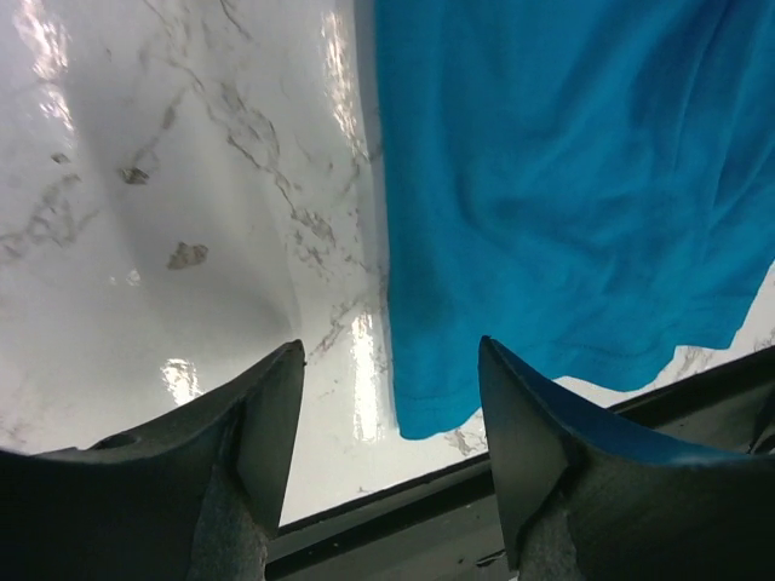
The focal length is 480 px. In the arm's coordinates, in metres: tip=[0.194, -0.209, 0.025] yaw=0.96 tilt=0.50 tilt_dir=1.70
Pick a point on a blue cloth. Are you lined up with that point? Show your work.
Blue cloth: pixel (579, 162)
Going straight down, the gripper lands at: (369, 320)
Gap right in the picture: about 0.071 m
Gap up in the picture: about 0.049 m
Picture right, in the arm's axes = (cos(yaw), sin(yaw)) = (cos(0.96), sin(0.96)) = (0.574, 0.819)
Picture up, in the arm's axes = (-sin(yaw), cos(yaw)) = (-0.819, 0.574)
Move = gap right * picture right + gap up * picture up = 0.071 * (0.574, 0.819) + 0.049 * (-0.819, 0.574) = (0.001, 0.086) m
New position = tip + move = (0.194, -0.209) + (0.001, 0.086) = (0.195, -0.123) m
Length of the move = sqrt(0.001^2 + 0.086^2) = 0.086 m
Lined up (within 0.02 m)? 0.086 >= 0.02, so no
